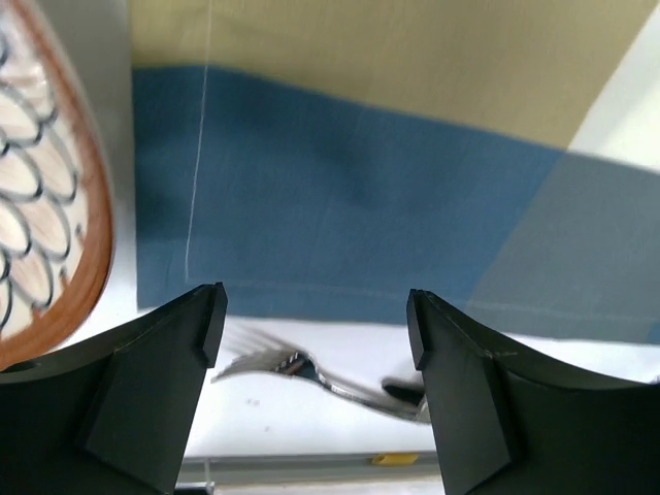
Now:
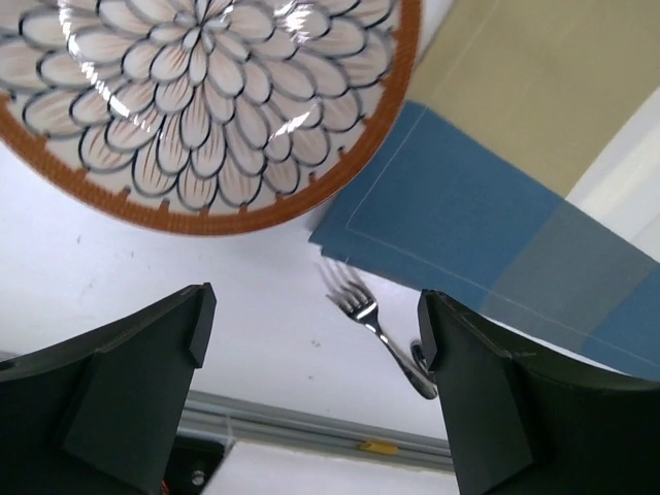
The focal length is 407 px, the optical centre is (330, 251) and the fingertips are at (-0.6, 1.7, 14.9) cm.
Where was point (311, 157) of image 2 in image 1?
[57, 243]
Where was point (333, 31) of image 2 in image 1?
out of view
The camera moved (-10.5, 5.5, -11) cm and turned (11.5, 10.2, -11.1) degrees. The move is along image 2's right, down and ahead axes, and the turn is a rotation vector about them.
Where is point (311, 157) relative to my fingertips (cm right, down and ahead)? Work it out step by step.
Match in image 1: (57, 243)
Lens distortion: small
Without the rotation = (57, 243) rotated by (-11.5, -10.2, 11.1) degrees = (-65, 261)
Disparity in x = -65 − 311 = -376 px
Pixels from centre = -65 − 330 = -395 px
Depth = (focal length × move right − pixels from centre × move ahead) ÷ disparity = (407 × (-10.5) − (-395) × (-11)) ÷ (-376) = (-4273.5 − 4345) ÷ (-376) = -8618.5 ÷ (-376) = 22.9 cm
Right of the camera = (x − centre x) × depth ÷ focal length = (311 − 330) × 22.9 ÷ 407 = -1.1 cm
Down from the camera = (y − centre y) × depth ÷ focal length = (157 − 251) × 22.9 ÷ 407 = -5.3 cm
Offset = (right, down, depth) − fingertips = (-1.1, -5.3, 22.9) − (-0.6, 1.7, 14.9) = (-0.5, -7.0, 8.0) cm
Between the fingers? no
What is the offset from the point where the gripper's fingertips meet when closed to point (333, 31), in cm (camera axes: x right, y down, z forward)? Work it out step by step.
Match in image 1: out of view, so can't triangulate
Estimated depth ≈ 20.4 cm
Right of the camera = (x − centre x) × depth ÷ focal length = (333 − 330) × 20.4 ÷ 407 = 0.2 cm
Down from the camera = (y − centre y) × depth ÷ focal length = (31 − 251) × 20.4 ÷ 407 = -11.0 cm
Offset = (right, down, depth) − fingertips = (0.2, -11.0, 20.4) − (-0.6, 1.7, 14.9) = (0.8, -12.7, 5.5) cm
Between the fingers? no
